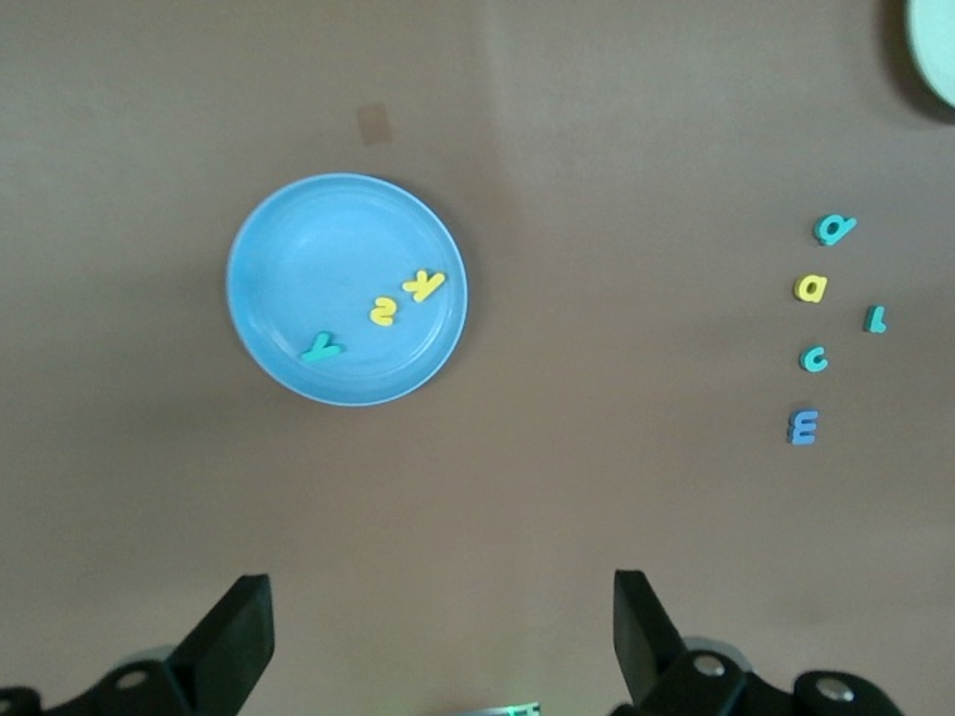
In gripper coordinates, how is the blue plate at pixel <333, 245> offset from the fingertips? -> left by 11.6 centimeters; up by 13.4 centimeters; forward by 33.8 centimeters
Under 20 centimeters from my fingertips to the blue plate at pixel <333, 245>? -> no
